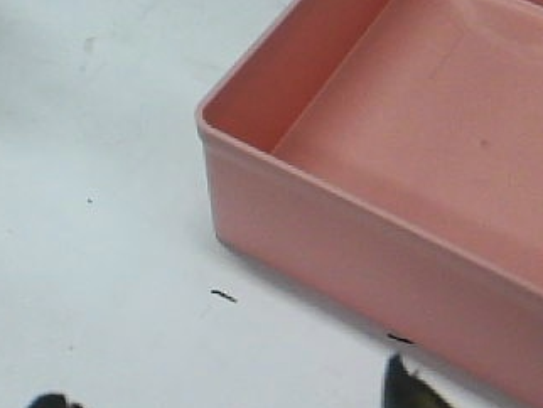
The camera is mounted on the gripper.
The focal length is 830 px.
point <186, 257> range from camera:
18.6 in
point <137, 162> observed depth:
20.1 in
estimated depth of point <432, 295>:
15.8 in
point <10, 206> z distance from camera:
19.0 in
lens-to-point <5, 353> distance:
16.8 in
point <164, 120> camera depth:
21.1 in
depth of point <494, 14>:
24.1 in
